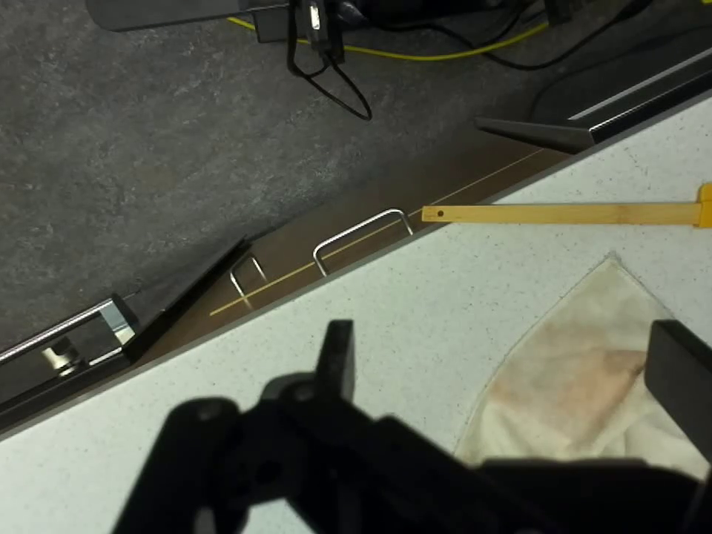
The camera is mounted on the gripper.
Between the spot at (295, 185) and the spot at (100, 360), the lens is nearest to the spot at (100, 360).
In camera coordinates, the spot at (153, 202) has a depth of 132.8 centimeters.
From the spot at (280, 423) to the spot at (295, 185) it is 121.1 centimeters.
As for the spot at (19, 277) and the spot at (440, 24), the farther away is the spot at (19, 277).
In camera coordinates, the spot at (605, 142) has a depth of 42.7 centimeters.
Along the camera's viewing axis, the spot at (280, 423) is 11.3 centimeters out.
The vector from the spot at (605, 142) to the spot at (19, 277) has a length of 141.9 centimeters.
